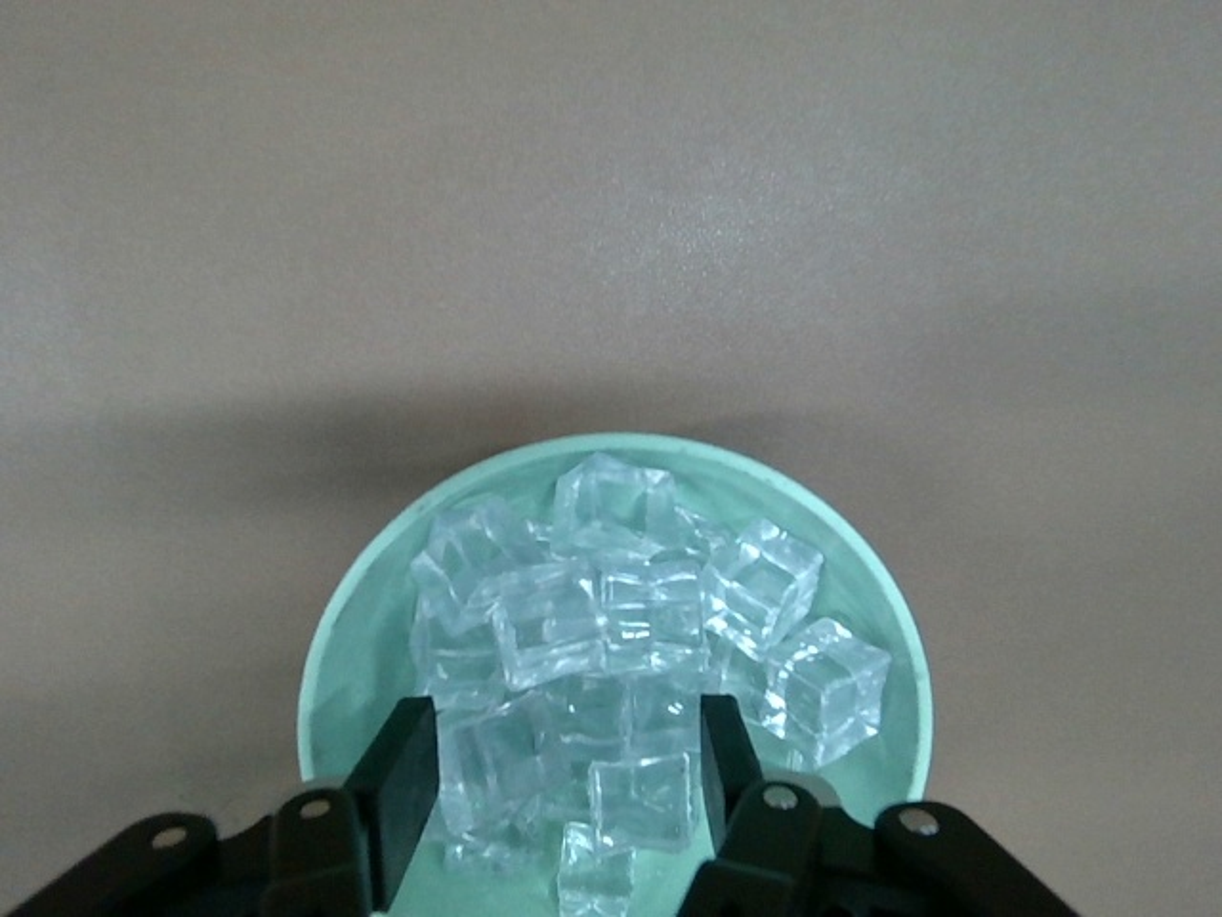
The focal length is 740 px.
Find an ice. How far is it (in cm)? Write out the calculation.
Location: (760, 581)
Edge pixels: (727, 638), (788, 535)
Size in the image = √((788 − 727)² + (638 − 535)²) = 120 px
Physical size ≈ 2.8 cm
Depth = focal length × physical size ÷ size in the image = 740 × 2.8 ÷ 120 = 17.3 cm
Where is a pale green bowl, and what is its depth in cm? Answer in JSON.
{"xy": [358, 663], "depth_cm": 16.4}
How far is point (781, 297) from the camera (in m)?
0.194
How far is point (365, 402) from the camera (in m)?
0.196
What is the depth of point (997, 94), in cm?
18.7
